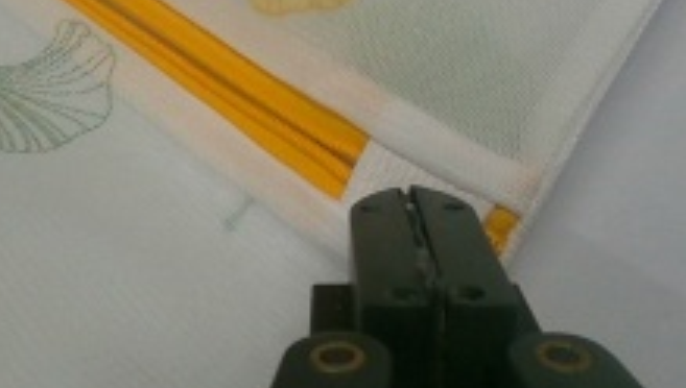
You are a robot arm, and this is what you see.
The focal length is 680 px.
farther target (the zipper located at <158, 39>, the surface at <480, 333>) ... The zipper located at <158, 39>.
